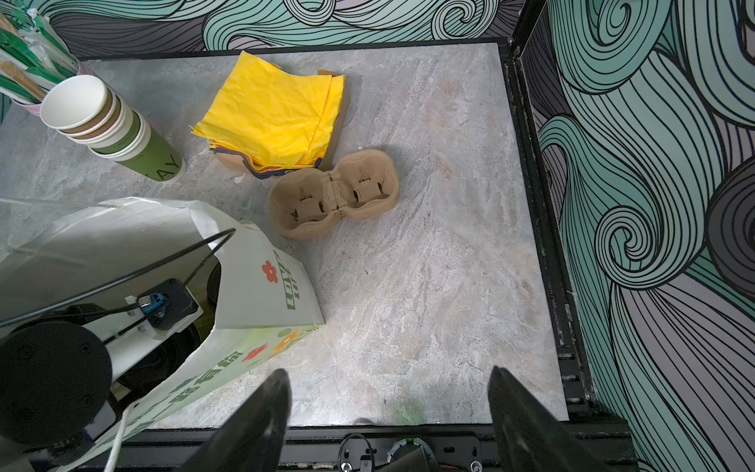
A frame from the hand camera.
| left/right shift for the brown pulp cup carrier at (313, 197) | left by 5.2 in |
| lens-to-brown pulp cup carrier at (313, 197) distance | 18.9 in |
